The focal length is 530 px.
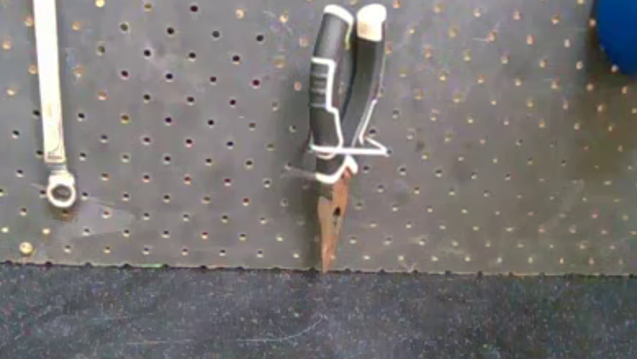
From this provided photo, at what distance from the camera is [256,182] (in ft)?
1.131

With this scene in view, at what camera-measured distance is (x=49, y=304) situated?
0.992 feet

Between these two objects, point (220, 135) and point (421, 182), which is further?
point (421, 182)

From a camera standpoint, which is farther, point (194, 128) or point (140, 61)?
point (194, 128)

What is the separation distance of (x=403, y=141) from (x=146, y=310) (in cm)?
19.6

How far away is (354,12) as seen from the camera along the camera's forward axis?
317 mm

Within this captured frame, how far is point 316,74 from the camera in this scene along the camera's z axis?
0.301 metres

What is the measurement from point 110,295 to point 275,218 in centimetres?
11.9

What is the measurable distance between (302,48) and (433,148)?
111mm

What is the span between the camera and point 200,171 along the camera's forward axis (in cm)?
33.3

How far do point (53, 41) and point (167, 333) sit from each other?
0.178 metres

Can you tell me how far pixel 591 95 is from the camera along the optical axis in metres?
0.372

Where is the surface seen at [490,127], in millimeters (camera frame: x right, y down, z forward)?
(111, -34, 366)

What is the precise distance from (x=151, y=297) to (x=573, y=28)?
31.0 cm

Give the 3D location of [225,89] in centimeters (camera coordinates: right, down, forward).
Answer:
(-5.7, -5.4, 31.8)

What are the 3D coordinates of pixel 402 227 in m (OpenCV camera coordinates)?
(0.057, 0.034, 0.383)

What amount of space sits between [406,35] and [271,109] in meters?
0.091

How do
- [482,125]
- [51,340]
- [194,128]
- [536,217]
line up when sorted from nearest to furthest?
[51,340]
[194,128]
[482,125]
[536,217]

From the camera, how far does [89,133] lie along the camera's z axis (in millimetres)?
309

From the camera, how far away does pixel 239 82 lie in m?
0.318

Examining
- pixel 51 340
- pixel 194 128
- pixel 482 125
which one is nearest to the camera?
pixel 51 340

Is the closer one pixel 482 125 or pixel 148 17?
pixel 148 17

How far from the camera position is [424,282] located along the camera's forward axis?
39.0 centimetres
